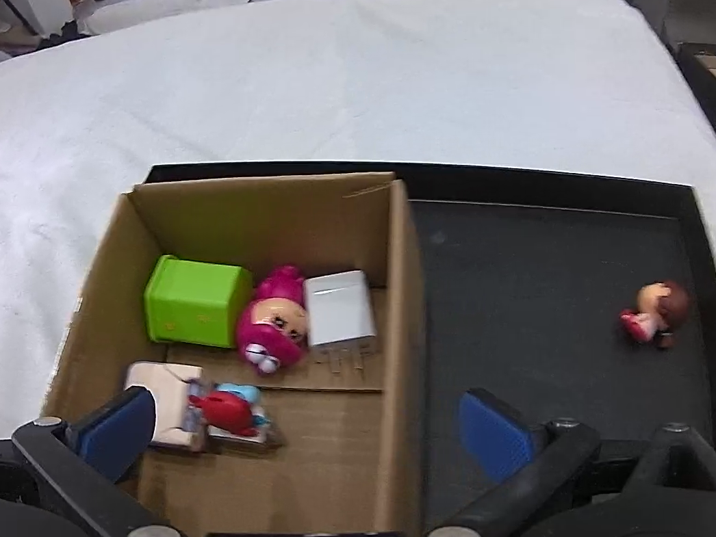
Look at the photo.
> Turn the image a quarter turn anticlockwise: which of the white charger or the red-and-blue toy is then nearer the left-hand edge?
the white charger
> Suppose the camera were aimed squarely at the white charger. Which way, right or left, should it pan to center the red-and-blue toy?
left
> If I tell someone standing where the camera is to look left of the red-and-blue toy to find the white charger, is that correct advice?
no
